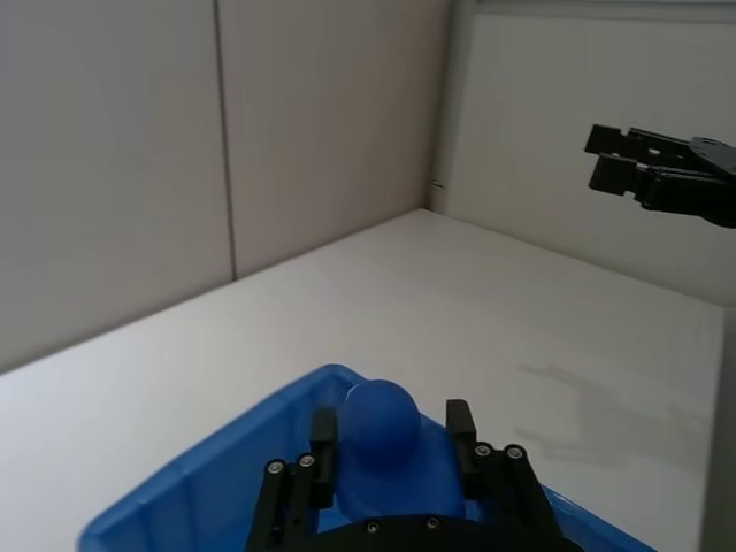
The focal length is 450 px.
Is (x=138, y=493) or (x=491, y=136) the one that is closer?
(x=138, y=493)

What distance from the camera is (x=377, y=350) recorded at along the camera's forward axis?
46.4 centimetres

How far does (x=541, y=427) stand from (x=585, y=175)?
42.7 cm

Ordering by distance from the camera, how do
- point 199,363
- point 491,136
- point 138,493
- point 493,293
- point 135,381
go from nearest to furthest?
1. point 138,493
2. point 135,381
3. point 199,363
4. point 493,293
5. point 491,136

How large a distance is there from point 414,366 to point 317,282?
187 mm

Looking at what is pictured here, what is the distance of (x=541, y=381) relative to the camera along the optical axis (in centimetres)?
44.0

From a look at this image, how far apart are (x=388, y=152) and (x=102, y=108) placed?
0.433 m

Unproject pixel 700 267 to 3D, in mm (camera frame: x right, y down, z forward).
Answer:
(448, -2, 608)

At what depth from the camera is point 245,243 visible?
1.830ft

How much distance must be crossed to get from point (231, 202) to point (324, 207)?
0.162m

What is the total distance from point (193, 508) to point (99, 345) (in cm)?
24.9

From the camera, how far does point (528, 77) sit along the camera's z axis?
0.675 meters

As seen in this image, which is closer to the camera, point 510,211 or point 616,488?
point 616,488

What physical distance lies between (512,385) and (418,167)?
48.7cm

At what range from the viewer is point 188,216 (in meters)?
0.483

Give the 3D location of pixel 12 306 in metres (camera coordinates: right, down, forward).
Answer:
(-0.302, 0.031, 0.378)

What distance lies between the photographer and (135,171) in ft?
1.385

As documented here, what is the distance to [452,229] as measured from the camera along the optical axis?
2.533 ft

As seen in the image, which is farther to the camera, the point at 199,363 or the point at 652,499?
the point at 199,363

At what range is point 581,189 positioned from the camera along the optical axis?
0.673 meters

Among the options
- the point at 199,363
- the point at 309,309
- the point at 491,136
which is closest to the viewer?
the point at 199,363

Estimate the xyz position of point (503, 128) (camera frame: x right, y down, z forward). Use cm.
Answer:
(21.2, -22.4, 71.9)

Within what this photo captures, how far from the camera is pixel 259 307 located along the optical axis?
0.512m
